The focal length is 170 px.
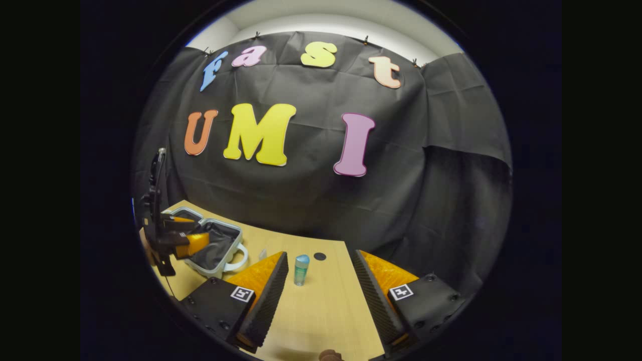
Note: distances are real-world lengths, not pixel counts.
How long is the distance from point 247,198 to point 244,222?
0.17 m

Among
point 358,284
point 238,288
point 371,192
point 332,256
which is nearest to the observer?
point 238,288

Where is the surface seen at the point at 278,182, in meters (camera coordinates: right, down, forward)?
(-0.202, -0.006, 0.705)

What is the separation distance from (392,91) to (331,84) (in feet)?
1.12

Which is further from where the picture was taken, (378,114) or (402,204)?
(402,204)

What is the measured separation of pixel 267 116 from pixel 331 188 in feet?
1.66

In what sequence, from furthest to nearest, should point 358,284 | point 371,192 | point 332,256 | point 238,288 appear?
point 371,192 → point 332,256 → point 358,284 → point 238,288

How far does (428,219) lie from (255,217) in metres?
0.95

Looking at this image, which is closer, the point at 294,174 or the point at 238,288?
the point at 238,288

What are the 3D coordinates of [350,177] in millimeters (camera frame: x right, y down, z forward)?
(132, -33, 733)

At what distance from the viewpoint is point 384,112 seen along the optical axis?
0.68m

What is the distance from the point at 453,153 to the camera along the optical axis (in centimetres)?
61.9

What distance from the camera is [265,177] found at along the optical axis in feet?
2.30

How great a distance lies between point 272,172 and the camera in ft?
2.29

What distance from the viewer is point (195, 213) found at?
0.61 meters

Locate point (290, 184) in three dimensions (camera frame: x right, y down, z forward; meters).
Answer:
(-0.146, 0.007, 0.708)

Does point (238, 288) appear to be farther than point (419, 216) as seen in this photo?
No

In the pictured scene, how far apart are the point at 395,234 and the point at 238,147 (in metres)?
1.05

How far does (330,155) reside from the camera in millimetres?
679

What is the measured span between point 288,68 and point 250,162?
0.63m

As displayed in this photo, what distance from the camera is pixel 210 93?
663 mm

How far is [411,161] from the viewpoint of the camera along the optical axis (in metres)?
0.79

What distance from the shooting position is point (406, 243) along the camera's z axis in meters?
0.82
